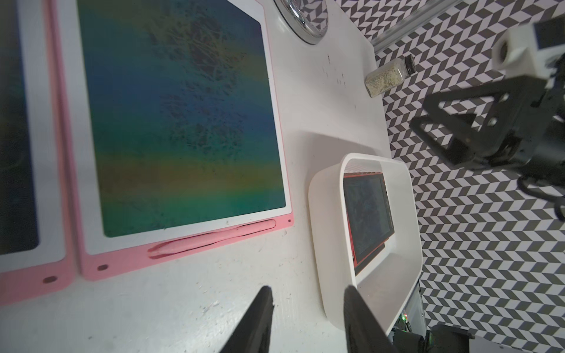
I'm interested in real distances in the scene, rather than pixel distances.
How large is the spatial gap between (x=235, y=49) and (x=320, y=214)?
0.719 feet

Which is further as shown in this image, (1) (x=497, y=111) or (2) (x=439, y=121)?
(2) (x=439, y=121)

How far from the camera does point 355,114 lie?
48.3 cm

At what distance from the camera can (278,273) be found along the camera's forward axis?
24.1cm

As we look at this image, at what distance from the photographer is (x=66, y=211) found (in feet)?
0.40

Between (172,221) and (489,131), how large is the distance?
297mm

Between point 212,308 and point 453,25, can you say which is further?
point 453,25

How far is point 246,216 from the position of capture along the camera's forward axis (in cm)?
21.6

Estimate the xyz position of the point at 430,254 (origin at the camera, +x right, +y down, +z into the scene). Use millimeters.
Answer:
(445, 209, 658)

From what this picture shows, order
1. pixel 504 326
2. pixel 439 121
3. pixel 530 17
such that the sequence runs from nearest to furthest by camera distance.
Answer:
pixel 439 121, pixel 530 17, pixel 504 326

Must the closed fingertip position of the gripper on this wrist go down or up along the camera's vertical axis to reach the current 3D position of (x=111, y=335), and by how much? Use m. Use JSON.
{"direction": "down", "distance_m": 0.041}

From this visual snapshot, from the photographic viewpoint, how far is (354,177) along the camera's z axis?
0.37 meters

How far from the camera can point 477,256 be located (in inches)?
22.79

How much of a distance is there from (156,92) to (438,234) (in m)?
0.78

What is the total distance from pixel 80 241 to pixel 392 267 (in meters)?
0.50

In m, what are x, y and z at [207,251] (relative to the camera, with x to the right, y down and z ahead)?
(-0.082, 0.057, 0.183)

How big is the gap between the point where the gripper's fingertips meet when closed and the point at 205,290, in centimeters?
12.1

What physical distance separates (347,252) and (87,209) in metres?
0.23

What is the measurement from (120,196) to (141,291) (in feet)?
0.22

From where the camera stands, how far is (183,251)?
0.17 meters

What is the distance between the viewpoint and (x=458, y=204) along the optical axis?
0.60 metres

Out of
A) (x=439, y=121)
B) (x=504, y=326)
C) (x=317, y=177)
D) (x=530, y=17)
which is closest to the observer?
(x=439, y=121)

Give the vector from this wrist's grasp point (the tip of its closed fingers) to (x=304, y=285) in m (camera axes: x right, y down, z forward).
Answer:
(0.012, 0.077, 0.177)

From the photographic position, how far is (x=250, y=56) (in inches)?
9.88

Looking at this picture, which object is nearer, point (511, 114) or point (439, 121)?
point (511, 114)

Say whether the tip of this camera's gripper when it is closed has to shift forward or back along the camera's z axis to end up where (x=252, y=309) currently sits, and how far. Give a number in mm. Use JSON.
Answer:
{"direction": "back", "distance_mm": 20}

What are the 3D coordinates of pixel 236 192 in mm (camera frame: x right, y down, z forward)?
(-63, 6, 211)
